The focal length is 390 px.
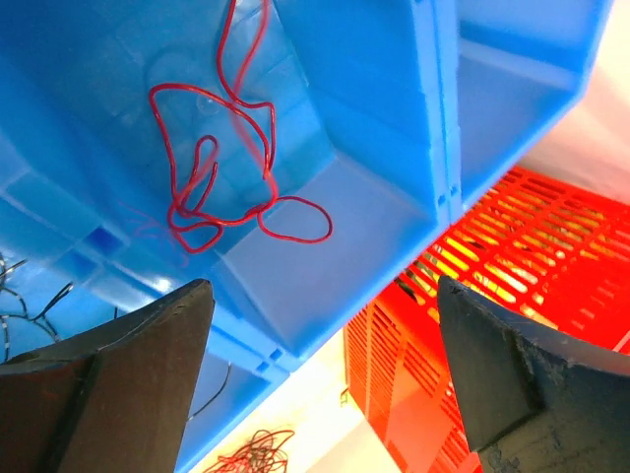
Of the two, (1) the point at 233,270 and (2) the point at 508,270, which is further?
(2) the point at 508,270

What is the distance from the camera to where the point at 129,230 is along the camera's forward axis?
0.13 m

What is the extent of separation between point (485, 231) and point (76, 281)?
1.215 feet

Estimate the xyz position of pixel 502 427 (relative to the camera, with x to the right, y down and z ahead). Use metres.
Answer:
(0.044, 0.046, 0.093)

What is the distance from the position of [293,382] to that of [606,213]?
428mm

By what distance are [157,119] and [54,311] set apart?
0.14 m

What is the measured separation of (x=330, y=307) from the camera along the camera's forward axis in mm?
261

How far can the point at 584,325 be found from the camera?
0.30m

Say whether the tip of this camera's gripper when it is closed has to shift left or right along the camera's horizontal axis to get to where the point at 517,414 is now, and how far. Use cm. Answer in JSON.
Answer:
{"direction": "right", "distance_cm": 4.3}

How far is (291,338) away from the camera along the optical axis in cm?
25.7

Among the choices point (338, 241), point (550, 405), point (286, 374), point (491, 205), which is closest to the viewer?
point (550, 405)

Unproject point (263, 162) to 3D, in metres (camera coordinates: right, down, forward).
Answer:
(-0.041, -0.055, 0.281)

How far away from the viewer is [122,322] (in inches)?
3.83

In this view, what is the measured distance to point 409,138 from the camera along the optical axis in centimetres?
21.5

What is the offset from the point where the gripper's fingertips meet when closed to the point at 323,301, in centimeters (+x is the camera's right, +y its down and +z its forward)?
(0.1, 2.5, 11.6)

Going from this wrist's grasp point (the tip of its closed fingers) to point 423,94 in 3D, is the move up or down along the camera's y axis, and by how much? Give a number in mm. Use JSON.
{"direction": "up", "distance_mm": 85}

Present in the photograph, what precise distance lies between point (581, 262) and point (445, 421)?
0.19 meters

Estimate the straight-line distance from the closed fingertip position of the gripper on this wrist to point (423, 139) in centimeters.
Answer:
10.5

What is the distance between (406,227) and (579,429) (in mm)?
213

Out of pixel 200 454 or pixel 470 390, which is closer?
pixel 470 390

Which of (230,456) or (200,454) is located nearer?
(200,454)

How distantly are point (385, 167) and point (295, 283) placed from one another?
4.09 inches

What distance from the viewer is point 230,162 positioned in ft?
0.86

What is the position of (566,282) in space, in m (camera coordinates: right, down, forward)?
(0.216, 0.040, 0.334)

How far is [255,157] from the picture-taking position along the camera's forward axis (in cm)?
27.4

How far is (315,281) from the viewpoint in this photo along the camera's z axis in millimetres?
274

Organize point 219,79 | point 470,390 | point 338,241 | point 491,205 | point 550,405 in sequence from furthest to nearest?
point 491,205 → point 338,241 → point 219,79 → point 470,390 → point 550,405
